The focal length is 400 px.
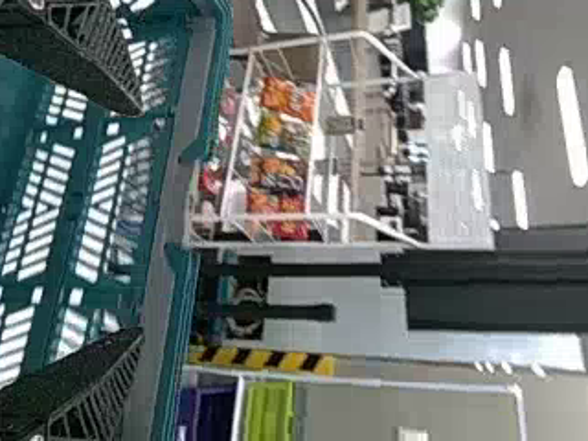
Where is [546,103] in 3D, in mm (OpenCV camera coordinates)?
(2976, -1375, 4568)

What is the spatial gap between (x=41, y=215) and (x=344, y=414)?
1.785 metres

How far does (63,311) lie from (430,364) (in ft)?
5.914

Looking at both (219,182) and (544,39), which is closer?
(219,182)

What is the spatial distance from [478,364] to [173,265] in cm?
185.6

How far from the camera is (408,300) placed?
127.2cm

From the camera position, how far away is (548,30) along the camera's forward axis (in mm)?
4557

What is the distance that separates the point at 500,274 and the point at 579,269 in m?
0.203

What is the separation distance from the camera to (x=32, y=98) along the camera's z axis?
462 millimetres

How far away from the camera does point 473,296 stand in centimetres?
120.7

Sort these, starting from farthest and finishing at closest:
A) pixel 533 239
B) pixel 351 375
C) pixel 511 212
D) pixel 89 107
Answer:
pixel 511 212 → pixel 351 375 → pixel 533 239 → pixel 89 107

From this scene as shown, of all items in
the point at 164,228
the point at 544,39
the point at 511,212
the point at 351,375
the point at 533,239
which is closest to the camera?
the point at 164,228

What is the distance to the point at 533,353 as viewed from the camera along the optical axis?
5.677 ft

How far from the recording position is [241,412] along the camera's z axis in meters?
1.681

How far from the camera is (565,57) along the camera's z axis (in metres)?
4.112

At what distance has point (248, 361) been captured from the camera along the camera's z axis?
2060 mm

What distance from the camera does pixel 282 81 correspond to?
1.578 metres

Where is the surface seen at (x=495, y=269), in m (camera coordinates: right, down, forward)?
(0.592, 0.143, 1.152)

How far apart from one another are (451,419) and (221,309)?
1109mm

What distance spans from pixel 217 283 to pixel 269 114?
107.9cm

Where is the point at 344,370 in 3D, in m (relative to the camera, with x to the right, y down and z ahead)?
(0.247, 0.727, 1.931)

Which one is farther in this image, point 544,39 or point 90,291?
point 544,39

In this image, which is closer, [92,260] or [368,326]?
[92,260]
